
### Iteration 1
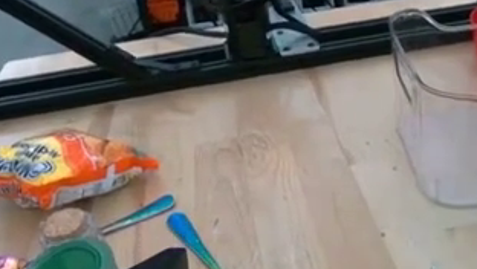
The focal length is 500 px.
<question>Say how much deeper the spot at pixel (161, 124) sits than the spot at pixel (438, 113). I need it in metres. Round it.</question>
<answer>0.09 meters.</answer>

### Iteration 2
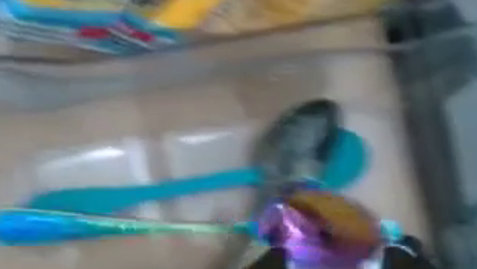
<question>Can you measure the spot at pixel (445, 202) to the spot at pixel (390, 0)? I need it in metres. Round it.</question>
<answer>0.14 meters.</answer>
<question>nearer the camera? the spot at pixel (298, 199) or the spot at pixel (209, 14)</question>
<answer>The spot at pixel (209, 14).</answer>
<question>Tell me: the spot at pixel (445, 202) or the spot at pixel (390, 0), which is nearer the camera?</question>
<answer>The spot at pixel (390, 0).</answer>
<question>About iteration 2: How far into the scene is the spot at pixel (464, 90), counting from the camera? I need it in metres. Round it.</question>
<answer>0.31 meters.</answer>

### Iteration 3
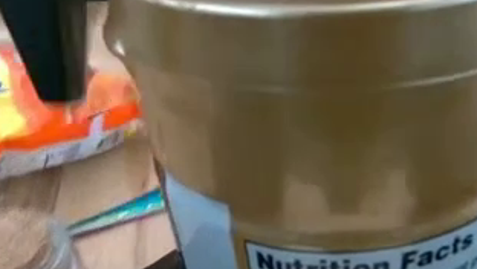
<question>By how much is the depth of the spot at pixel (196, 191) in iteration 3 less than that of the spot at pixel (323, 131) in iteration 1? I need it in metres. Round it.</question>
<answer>0.43 meters.</answer>
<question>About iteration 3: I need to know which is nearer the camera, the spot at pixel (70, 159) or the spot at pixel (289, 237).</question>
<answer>The spot at pixel (289, 237).</answer>
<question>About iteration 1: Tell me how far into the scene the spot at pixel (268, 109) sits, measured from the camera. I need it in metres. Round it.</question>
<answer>0.55 meters.</answer>
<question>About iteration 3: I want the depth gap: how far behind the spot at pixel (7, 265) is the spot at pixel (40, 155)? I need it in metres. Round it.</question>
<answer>0.07 meters.</answer>
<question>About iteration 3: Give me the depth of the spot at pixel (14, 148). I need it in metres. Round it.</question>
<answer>0.23 meters.</answer>
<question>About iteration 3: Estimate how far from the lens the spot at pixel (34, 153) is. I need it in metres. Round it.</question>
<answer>0.24 meters.</answer>
